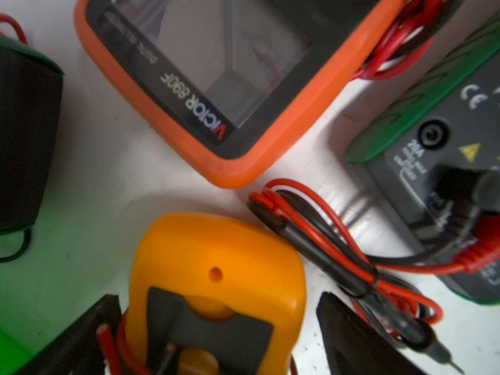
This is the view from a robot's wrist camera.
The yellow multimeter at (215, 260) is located 3.7 cm from the end effector's fingertips.
